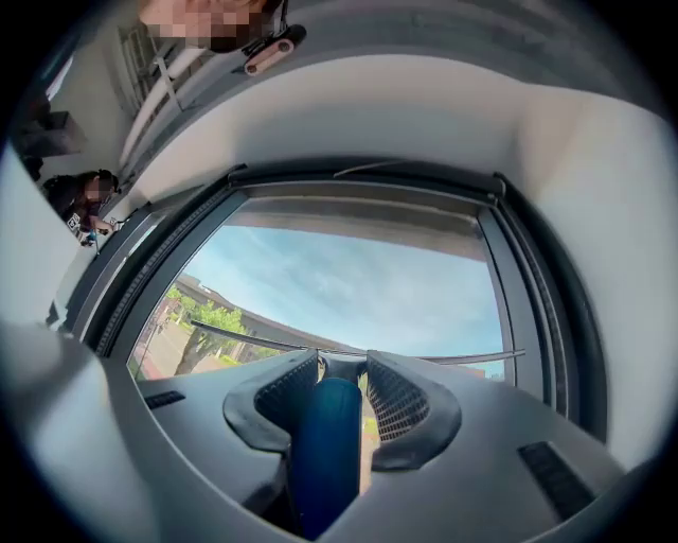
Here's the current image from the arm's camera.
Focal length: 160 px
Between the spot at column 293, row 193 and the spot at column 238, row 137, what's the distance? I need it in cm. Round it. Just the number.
35
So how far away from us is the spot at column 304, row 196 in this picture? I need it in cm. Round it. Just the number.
47
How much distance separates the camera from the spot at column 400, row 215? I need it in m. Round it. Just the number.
0.41
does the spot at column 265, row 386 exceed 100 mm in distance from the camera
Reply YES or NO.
NO
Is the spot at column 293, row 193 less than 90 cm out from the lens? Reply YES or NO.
YES
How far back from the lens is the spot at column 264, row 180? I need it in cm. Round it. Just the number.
40
